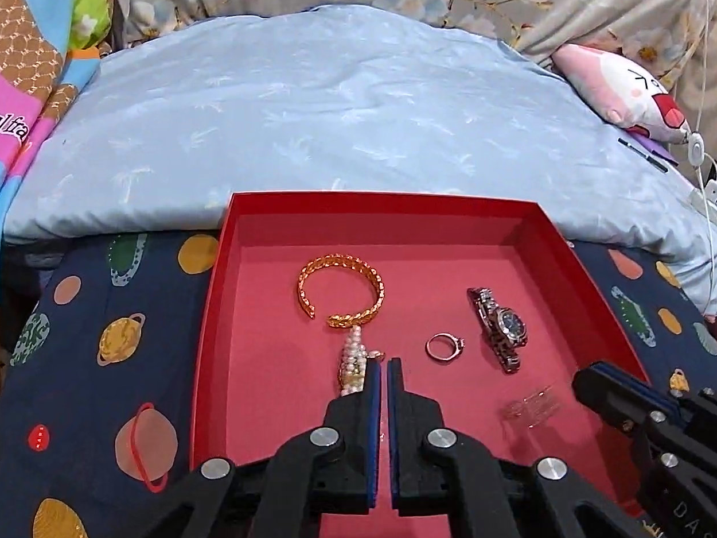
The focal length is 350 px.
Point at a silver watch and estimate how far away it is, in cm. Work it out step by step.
Position in the image: (501, 328)
Edges: (486, 333), (521, 319)
Span in the image = √((521 - 486)² + (333 - 319)²) = 38 px
Physical span ≈ 2.5 cm
Depth = focal length × physical span / span in the image = 350 × 2.5 / 38 = 23.0 cm
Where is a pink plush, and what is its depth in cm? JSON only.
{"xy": [630, 93], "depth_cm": 64.3}
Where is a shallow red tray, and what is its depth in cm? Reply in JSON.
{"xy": [384, 199], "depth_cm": 24.5}
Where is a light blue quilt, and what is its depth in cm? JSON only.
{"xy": [326, 104], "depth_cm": 37.2}
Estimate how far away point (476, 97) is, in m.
0.518
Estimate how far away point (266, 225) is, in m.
0.238
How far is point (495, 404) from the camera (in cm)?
19.7
